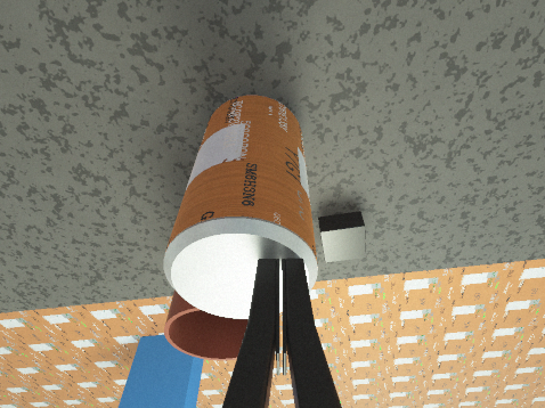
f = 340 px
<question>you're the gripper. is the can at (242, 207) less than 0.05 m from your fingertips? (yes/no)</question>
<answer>Yes.</answer>
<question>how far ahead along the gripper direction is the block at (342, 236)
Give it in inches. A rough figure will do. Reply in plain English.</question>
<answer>The gripper's remaining advance to be level with the block at (342, 236) is 4 in.</answer>
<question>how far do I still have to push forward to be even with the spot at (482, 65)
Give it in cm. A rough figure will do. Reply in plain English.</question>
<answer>Along where the gripper points, the separation between its tips and the spot at (482, 65) is 12 cm.</answer>
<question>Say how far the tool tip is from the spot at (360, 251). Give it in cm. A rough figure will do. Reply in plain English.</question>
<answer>The Euclidean distance from the gripper fingertips to the spot at (360, 251) is 17 cm.</answer>
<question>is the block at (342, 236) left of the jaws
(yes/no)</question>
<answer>No.</answer>
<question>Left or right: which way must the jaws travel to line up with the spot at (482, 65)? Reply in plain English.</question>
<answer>Relative to my fingers, the spot at (482, 65) is on my right.</answer>
